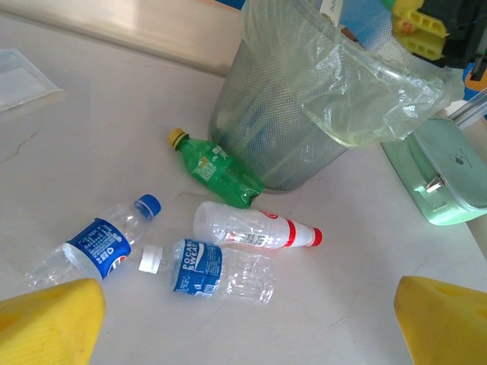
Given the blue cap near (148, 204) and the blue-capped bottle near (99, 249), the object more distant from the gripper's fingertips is the blue cap.
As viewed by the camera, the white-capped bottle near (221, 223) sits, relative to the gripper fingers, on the left.
